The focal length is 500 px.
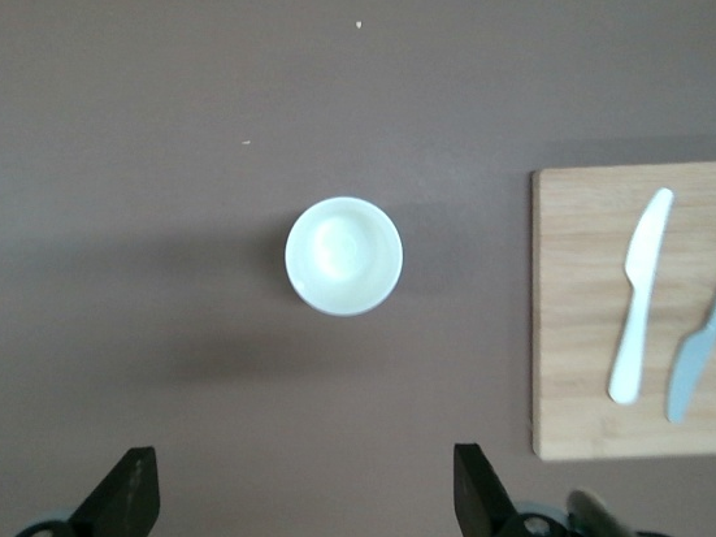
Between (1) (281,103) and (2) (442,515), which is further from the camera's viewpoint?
(2) (442,515)

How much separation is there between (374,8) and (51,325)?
363 mm

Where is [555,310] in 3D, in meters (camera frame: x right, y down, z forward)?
(0.157, 0.033, 0.406)

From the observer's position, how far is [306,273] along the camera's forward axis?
36.7 centimetres

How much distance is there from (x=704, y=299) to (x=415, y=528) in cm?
30.2

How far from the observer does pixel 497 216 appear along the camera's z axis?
0.409 meters

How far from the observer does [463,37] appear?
395 millimetres

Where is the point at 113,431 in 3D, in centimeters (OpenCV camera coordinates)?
(-20.5, 13.6, 41.0)

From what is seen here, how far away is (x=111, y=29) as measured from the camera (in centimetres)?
38.1

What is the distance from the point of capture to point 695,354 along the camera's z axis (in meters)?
0.411

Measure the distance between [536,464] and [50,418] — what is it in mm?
411

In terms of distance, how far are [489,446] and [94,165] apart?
1.303 ft

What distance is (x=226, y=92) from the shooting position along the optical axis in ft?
1.280

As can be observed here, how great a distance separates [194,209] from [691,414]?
43.7 centimetres

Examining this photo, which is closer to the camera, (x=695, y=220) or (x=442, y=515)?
(x=695, y=220)

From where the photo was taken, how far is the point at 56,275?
1.302 ft

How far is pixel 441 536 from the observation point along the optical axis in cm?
43.1

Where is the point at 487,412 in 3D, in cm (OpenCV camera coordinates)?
(10.8, 12.1, 42.4)

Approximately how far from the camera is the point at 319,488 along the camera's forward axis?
42.3cm

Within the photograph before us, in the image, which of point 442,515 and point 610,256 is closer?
point 610,256

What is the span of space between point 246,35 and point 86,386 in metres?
0.312
